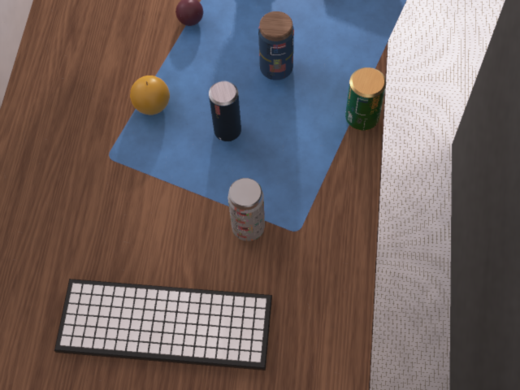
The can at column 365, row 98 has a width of 0.2 feet.
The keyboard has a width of 0.4 feet.
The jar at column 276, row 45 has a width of 0.2 feet.
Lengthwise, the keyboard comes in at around 1.2 feet.
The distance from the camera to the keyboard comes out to 4.6 feet.
